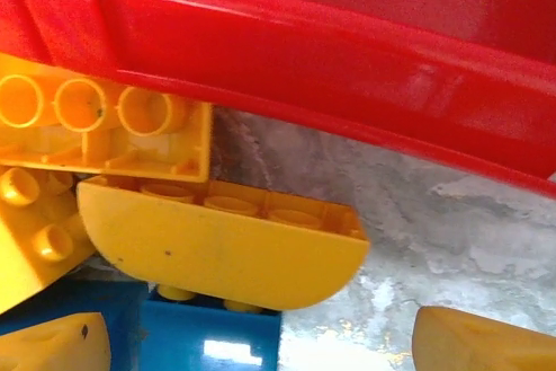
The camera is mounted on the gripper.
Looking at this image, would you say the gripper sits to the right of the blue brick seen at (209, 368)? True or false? true
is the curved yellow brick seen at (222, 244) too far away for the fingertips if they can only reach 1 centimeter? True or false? true
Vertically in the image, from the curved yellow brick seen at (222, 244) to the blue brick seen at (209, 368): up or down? down
